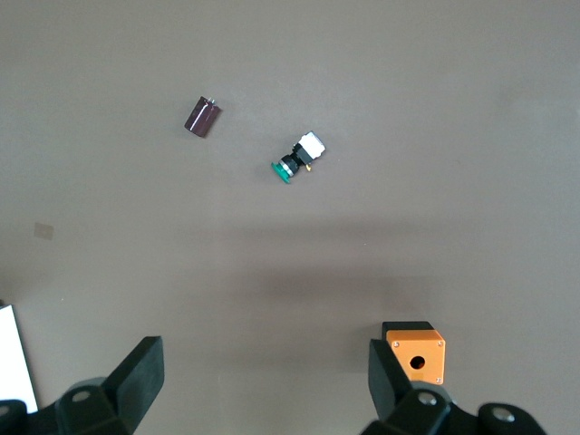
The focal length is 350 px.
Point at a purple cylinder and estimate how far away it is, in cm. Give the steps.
Position in the image: (202, 117)
Endpoints: (193, 133), (212, 101)
Size in pixels = √((212 − 193)² + (133 − 101)²) = 37 px
Actual size ≈ 5.4 cm
Distance from the camera = focal length × actual size / size in pixels = 350 × 5.4 / 37 = 51.1 cm
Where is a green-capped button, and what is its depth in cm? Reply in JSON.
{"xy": [298, 157], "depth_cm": 50.6}
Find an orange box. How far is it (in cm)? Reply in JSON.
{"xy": [415, 355], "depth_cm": 51.0}
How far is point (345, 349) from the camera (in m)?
0.576
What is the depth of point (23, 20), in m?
0.508
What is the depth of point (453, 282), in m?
0.554
